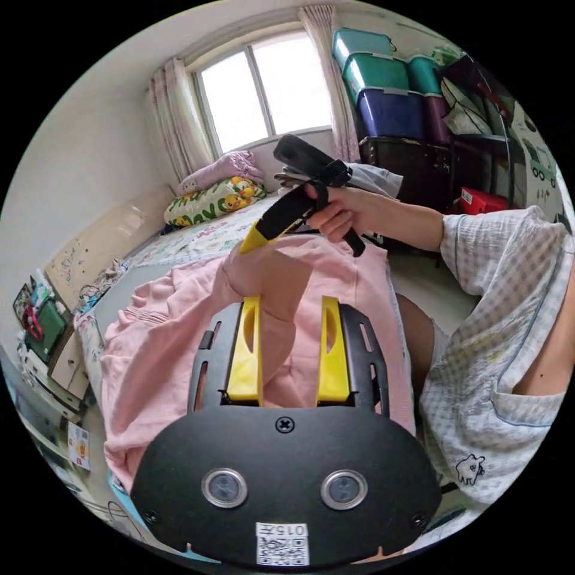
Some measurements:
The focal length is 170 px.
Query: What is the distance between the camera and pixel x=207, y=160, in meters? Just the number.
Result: 2.38
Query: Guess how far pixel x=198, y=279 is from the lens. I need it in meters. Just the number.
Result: 0.76
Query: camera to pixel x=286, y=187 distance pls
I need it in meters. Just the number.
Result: 0.87
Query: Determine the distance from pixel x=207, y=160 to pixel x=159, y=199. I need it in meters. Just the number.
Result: 1.44
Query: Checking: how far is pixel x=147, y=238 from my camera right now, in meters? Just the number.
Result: 2.66
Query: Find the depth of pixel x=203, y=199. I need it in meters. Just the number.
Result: 2.07
